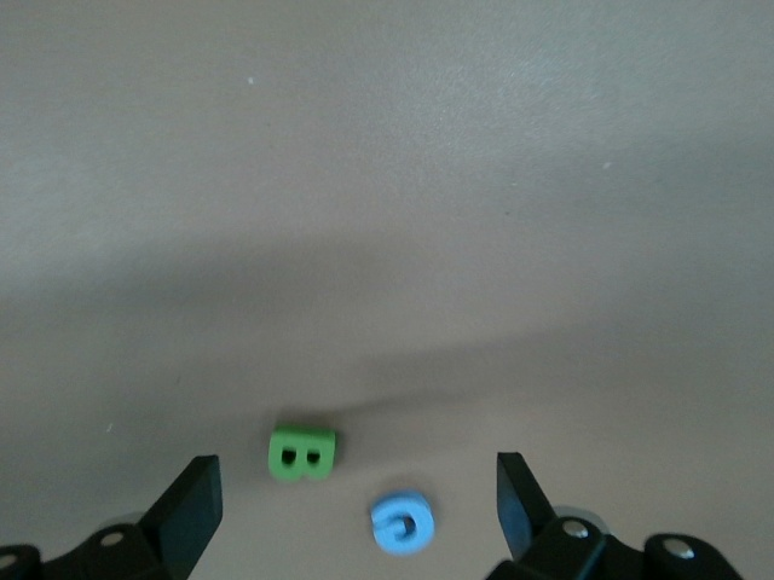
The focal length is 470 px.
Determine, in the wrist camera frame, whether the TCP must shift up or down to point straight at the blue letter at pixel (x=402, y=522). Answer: Down.
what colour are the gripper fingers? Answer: the gripper fingers are black.
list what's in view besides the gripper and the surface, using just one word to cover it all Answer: characters
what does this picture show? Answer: a green letter b and a blue rounded character that looks like a 9 or a g sit on a plain grey surface between two gripper fingers.
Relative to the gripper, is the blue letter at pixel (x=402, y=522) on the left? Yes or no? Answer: No.
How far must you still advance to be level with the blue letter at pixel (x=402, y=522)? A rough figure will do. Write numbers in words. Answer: Sixty-five millimetres.
